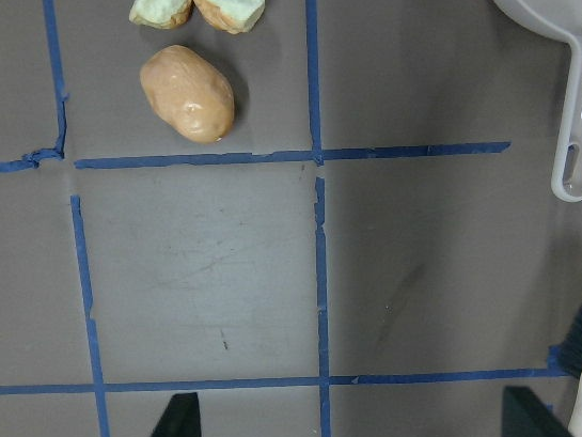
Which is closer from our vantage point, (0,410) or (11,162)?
(11,162)

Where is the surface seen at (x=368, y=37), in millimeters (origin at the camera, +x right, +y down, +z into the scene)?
(71, -165, 453)

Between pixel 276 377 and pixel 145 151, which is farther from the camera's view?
pixel 276 377

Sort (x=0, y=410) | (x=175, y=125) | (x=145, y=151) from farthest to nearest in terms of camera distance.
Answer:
(x=0, y=410) → (x=145, y=151) → (x=175, y=125)

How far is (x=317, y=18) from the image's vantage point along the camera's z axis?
1.482ft

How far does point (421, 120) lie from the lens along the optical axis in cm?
46.6

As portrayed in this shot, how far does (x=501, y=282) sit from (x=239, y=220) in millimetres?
272

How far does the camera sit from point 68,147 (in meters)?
0.49

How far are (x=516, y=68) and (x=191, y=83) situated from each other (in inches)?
11.61

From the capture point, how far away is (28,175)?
1.618ft

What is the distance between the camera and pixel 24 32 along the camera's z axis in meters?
0.47

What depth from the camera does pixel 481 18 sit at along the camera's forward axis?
44.6cm

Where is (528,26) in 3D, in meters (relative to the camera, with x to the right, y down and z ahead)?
(0.211, -0.172, 0.435)

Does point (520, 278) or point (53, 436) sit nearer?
point (520, 278)

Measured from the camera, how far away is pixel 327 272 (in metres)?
0.50

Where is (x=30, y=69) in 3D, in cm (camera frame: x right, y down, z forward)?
(-24.3, -13.9, 47.2)

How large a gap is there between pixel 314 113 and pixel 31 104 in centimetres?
26.8

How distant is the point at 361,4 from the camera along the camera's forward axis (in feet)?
1.47

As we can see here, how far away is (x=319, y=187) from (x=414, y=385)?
0.774ft

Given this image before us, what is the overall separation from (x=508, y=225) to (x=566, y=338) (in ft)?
0.46

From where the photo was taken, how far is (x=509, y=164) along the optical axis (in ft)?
1.54

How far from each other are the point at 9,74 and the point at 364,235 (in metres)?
0.37

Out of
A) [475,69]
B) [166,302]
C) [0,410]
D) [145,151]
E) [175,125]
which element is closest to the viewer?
[175,125]
